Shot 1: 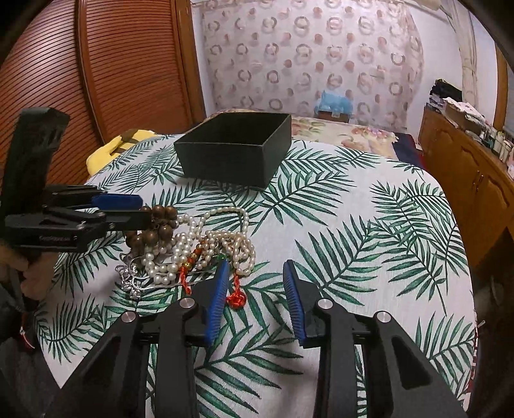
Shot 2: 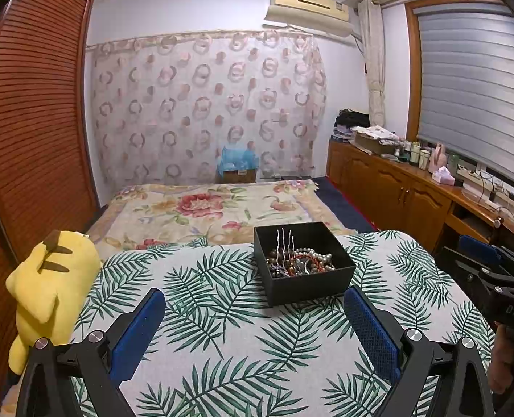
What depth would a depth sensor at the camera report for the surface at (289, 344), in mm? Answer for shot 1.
112 mm
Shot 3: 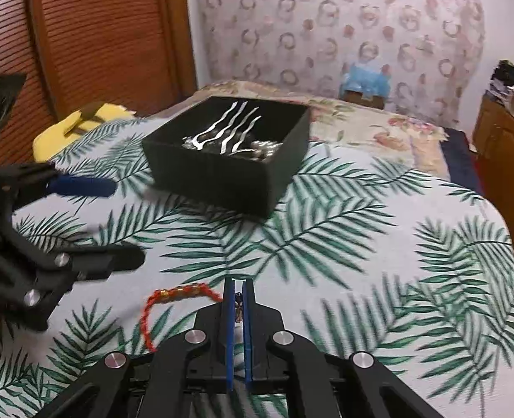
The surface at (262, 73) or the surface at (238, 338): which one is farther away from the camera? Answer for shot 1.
the surface at (262, 73)
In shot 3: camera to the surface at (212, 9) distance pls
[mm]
1679 mm
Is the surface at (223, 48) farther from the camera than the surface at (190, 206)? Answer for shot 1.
yes
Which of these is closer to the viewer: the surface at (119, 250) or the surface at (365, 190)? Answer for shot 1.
the surface at (119, 250)
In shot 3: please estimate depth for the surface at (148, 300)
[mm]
154 mm
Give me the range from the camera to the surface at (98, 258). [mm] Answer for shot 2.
578 mm
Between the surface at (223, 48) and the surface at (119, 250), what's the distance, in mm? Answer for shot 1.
2319 mm
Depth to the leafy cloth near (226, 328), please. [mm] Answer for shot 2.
256 mm
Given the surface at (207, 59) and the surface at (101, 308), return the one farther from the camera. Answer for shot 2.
the surface at (207, 59)
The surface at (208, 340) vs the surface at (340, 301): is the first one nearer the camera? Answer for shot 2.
yes
